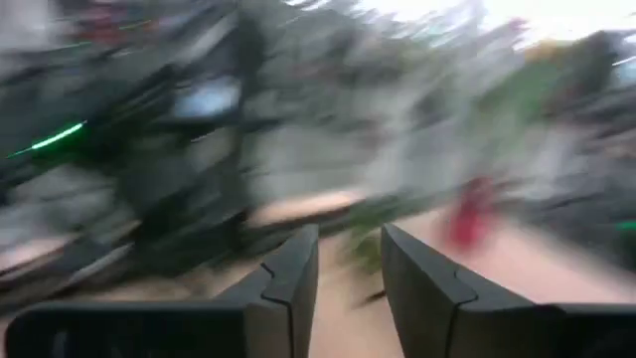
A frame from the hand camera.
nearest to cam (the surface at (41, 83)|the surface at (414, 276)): The surface at (414, 276).
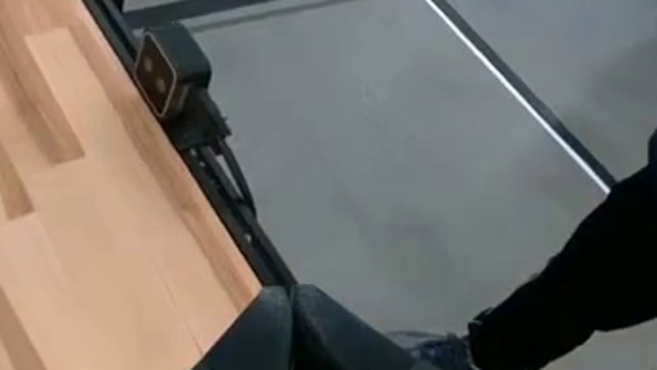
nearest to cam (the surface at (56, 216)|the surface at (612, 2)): The surface at (56, 216).
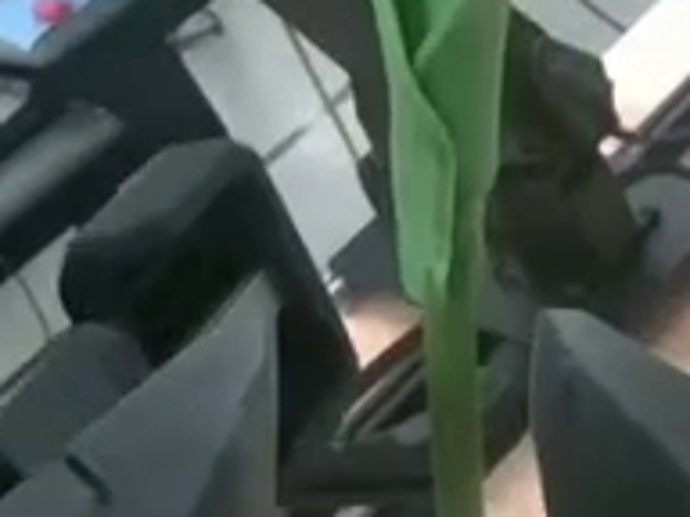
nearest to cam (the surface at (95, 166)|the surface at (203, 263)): The surface at (203, 263).
